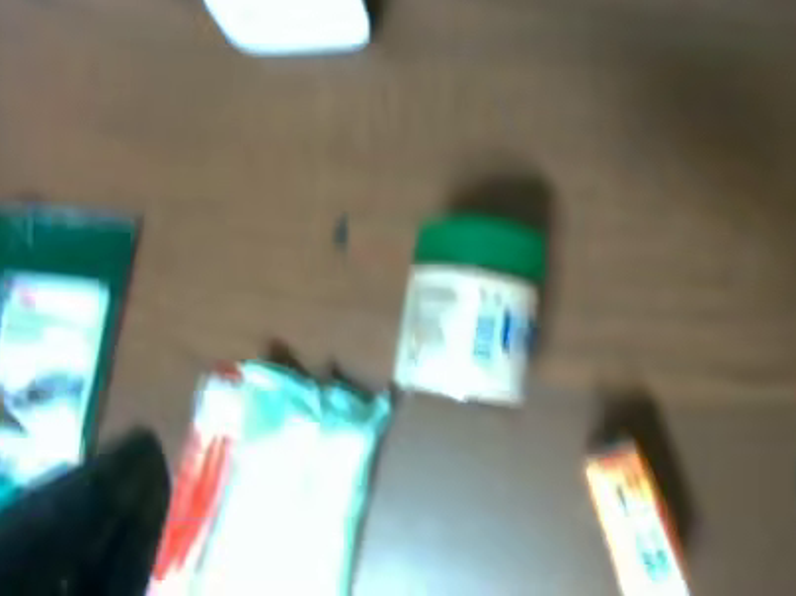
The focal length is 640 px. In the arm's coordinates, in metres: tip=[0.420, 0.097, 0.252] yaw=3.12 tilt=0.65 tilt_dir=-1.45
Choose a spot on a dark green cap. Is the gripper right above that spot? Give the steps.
Dark green cap: pixel (467, 239)
Going straight down, the gripper lands at: (524, 402)
Error right in the image ≈ -0.024 m
Error up in the image ≈ 0.077 m
Image right, in the arm's axes = (cos(yaw), sin(yaw)) = (cos(3.12), sin(3.12)) = (-1.000, 0.022)
Image up, in the arm's axes = (-sin(yaw), cos(yaw)) = (-0.022, -1.000)
Move = error right × image right + error up × image up = -0.024 × (-1.000, 0.022) + 0.077 × (-0.022, -1.000) = (0.022, -0.078) m
New position = tip + move = (0.420, 0.097) + (0.022, -0.078) = (0.442, 0.019) m
Distance to move = √(0.022² + (-0.078)²) = 0.081 m
Lined up (within 0.02 m)? 0.081 ≥ 0.02, so no
